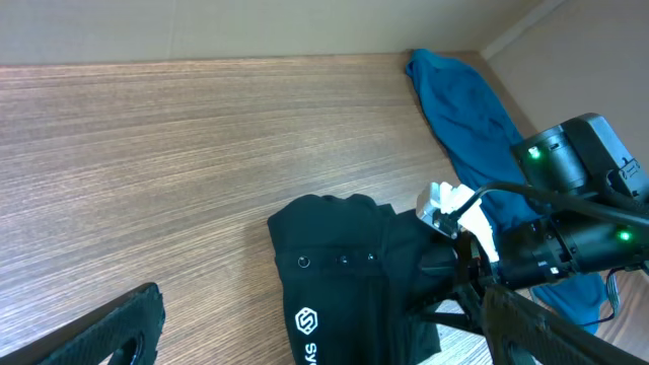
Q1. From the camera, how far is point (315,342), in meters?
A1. 0.311 m

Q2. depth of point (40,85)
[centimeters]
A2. 35.2 cm

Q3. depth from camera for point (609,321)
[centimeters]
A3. 57.5 cm

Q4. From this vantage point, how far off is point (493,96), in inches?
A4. 28.6 in

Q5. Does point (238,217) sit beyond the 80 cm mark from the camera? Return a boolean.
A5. false

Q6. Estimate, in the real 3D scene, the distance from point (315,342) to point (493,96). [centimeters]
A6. 66.0 cm

